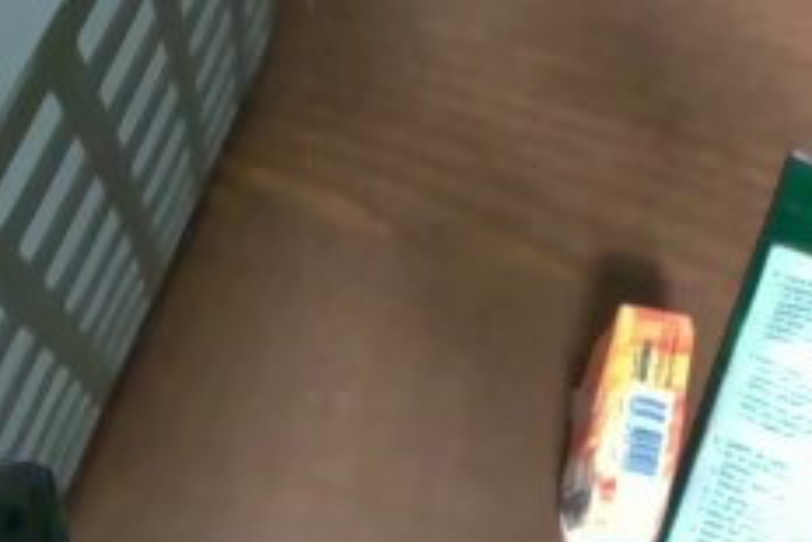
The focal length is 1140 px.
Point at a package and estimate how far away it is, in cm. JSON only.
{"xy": [628, 410], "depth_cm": 36.3}
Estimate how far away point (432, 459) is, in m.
0.401
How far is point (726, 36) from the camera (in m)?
0.483
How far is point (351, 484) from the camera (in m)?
0.395
